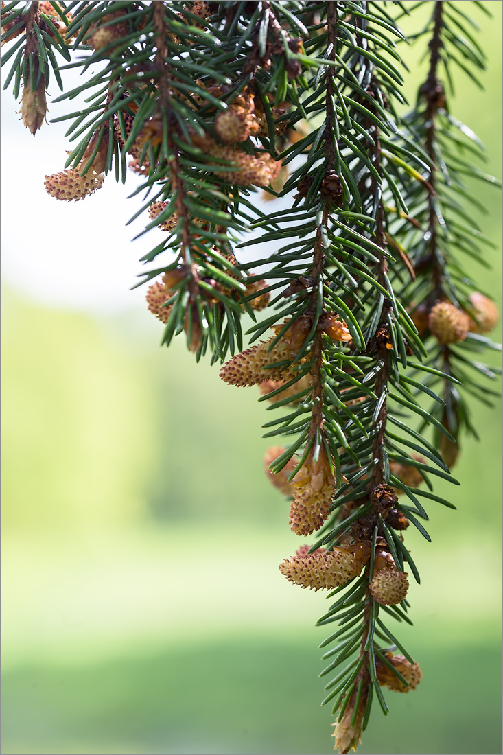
Camera distance of the immature cone at (312,495)?
1) 58 centimeters 2) 17 centimeters 3) 26 centimeters 4) 39 centimeters
-> 3
Do you know how wide the immature cone at (312,495) is? Roughly is fine.
-> 1 centimeter
